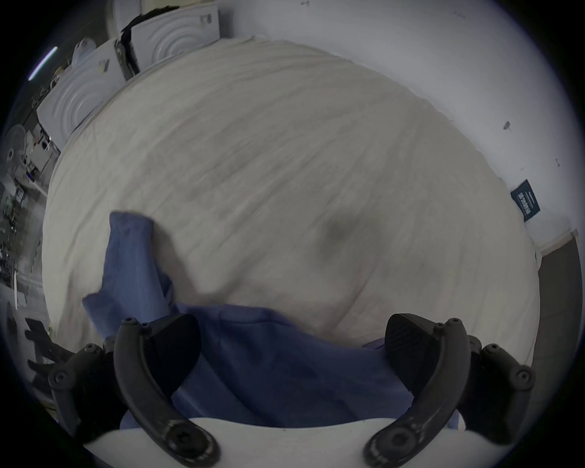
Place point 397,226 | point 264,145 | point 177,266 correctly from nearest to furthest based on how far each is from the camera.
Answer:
point 177,266
point 397,226
point 264,145

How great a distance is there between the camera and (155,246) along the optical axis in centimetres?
9.7

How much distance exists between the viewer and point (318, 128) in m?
0.16

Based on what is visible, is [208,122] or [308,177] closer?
[308,177]

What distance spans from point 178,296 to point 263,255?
62 mm

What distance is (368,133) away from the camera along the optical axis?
0.561ft

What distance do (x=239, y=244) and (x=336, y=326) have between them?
84 mm

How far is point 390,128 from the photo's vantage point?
184 mm

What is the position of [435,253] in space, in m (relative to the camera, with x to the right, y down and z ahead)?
(0.129, 0.018, 0.122)

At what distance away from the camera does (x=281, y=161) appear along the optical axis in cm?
14.2

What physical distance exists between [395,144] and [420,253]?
0.14 meters

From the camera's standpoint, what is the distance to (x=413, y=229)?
0.422ft

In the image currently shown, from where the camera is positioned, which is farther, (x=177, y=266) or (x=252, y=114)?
(x=252, y=114)

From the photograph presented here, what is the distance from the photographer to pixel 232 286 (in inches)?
4.10

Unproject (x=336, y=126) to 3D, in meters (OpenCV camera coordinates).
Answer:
(0.050, -0.122, 0.169)

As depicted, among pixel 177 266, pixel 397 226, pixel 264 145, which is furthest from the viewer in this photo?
pixel 264 145

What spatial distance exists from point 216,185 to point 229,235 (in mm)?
46

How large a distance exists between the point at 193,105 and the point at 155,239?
0.21m

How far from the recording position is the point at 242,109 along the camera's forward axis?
17.2cm

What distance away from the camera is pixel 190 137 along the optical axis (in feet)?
0.49

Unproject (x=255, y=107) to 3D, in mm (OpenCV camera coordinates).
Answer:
(-46, -157, 174)

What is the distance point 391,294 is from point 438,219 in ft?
0.33
